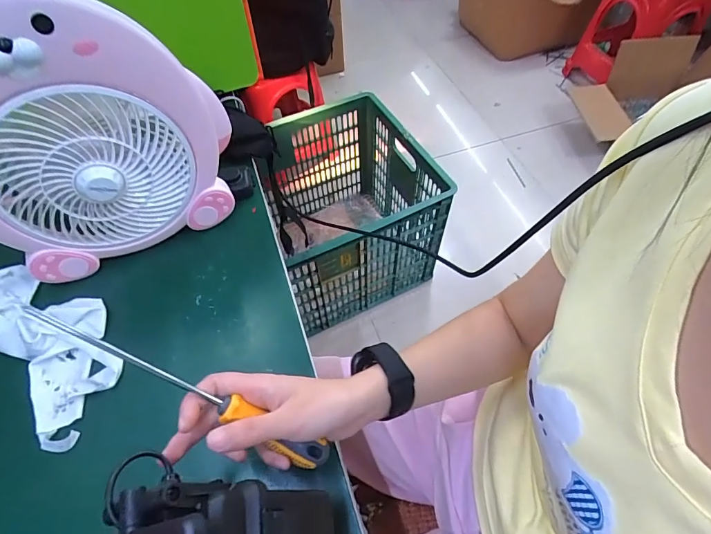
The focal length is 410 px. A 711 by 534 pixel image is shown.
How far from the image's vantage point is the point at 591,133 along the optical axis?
1557 millimetres

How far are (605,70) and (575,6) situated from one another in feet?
0.954

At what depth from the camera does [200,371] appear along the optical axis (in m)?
0.423

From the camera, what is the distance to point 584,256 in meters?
0.261

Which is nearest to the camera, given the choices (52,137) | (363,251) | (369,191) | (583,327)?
(583,327)

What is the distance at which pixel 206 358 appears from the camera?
1.409 ft

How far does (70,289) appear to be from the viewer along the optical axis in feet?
1.529

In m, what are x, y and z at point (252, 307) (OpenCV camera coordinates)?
(-0.119, 0.047, 0.469)

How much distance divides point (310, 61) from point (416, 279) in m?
0.788

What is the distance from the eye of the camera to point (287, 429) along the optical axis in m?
0.297

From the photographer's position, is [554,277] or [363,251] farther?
[363,251]

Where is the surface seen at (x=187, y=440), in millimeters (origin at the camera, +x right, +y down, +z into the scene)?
(-123, 126, 296)

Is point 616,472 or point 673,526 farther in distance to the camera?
point 616,472

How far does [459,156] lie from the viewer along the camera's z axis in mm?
1445

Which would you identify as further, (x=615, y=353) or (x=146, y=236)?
(x=146, y=236)

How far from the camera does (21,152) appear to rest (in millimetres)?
365

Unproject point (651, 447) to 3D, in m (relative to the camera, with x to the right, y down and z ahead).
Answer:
(0.147, 0.090, 0.201)

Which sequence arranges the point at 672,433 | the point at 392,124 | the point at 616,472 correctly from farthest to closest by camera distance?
the point at 392,124 → the point at 616,472 → the point at 672,433

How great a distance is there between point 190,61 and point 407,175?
61.7cm

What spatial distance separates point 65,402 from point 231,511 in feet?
0.857

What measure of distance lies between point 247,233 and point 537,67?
5.521 feet

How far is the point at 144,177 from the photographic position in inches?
16.97

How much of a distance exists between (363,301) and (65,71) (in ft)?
3.103
